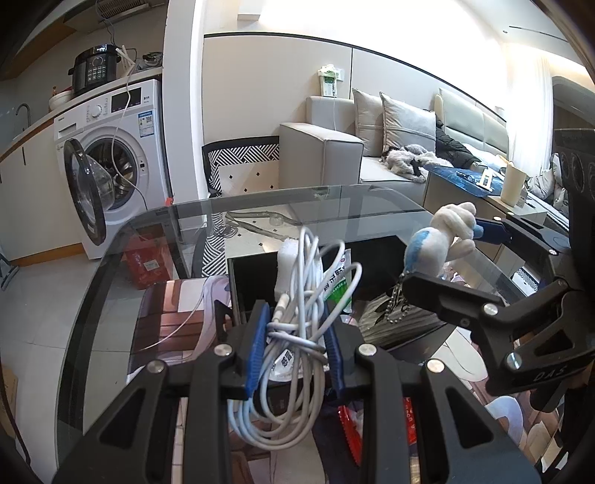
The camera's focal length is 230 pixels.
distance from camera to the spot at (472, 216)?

approx. 5 in

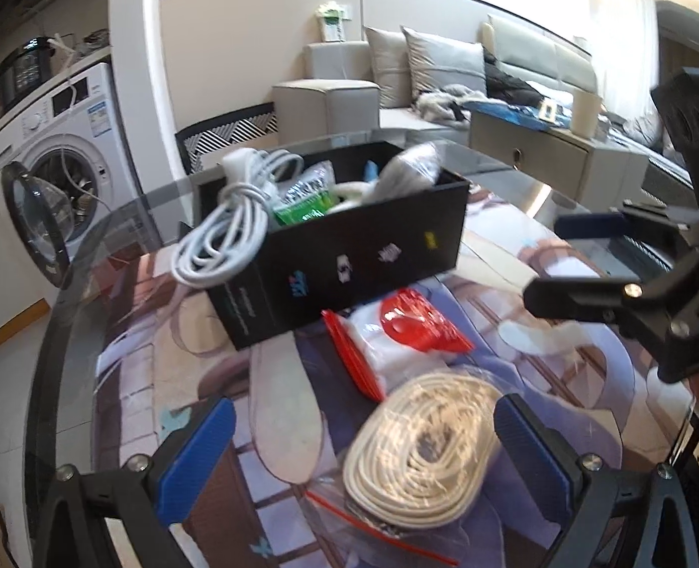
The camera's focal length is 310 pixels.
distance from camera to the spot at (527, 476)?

approx. 3 in

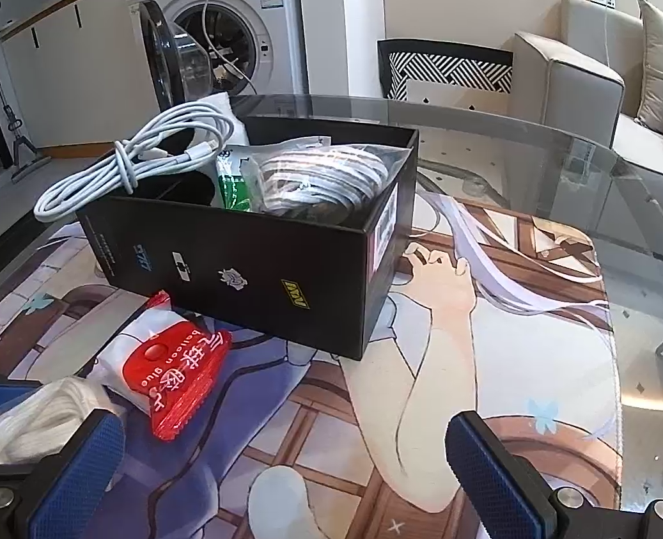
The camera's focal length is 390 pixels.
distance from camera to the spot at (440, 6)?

approx. 48 in

